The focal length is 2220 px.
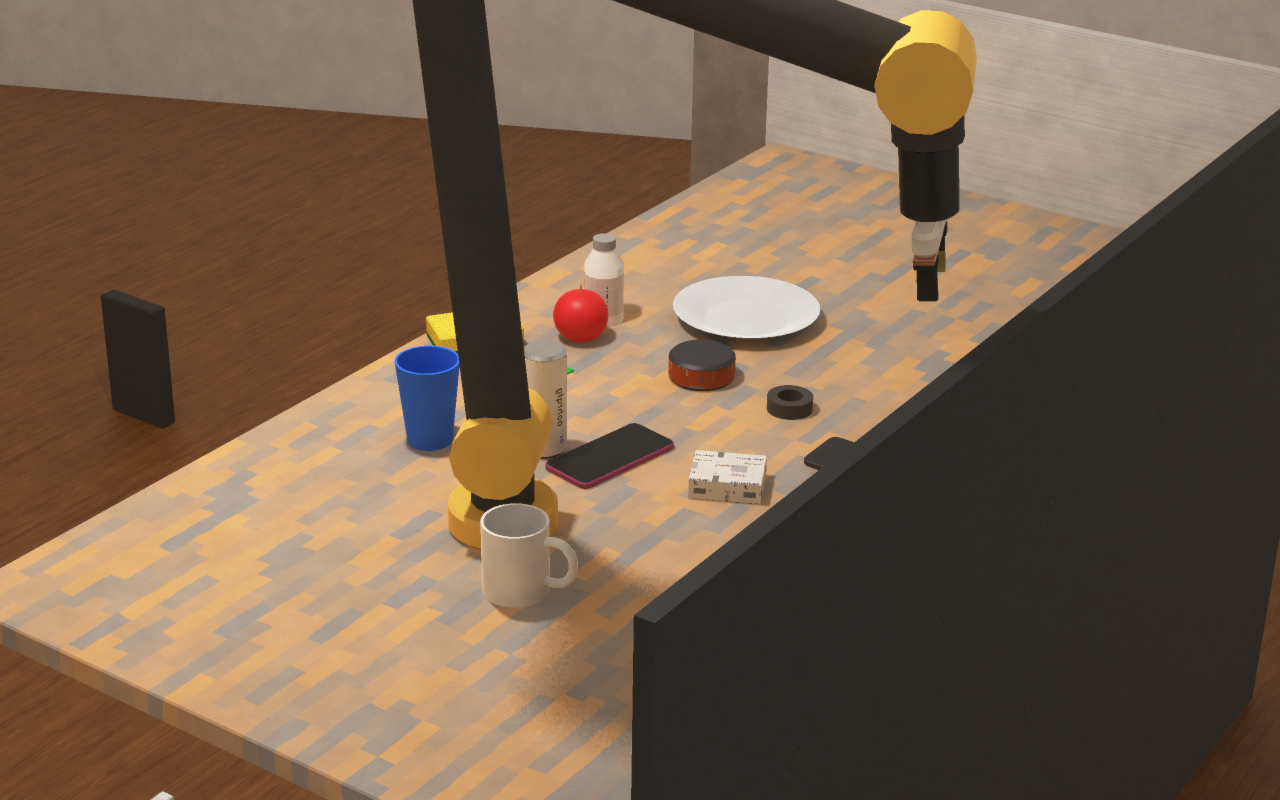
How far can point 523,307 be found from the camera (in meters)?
3.009

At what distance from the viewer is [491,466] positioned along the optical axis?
7.890ft

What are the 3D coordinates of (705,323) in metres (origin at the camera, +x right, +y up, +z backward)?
(0.087, 0.102, -2.959)

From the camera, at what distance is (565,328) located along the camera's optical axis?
9.468 ft

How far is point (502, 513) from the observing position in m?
2.370

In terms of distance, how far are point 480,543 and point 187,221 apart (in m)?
2.861

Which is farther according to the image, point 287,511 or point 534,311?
point 534,311

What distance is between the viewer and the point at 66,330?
459.0 cm

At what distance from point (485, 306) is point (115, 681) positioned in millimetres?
537

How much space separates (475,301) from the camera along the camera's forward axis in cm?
233.4

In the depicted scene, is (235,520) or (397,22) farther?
(397,22)

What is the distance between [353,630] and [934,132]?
2.561ft

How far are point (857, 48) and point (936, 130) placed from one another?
0.360 feet

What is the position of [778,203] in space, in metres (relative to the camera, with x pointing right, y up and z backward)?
(0.209, 0.296, -3.349)

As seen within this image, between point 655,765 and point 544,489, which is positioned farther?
point 544,489

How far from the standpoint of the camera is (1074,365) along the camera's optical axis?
7.836 feet

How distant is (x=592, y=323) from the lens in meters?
2.880

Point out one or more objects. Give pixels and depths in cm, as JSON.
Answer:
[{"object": "phone", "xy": [609, 455], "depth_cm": 262.7}]
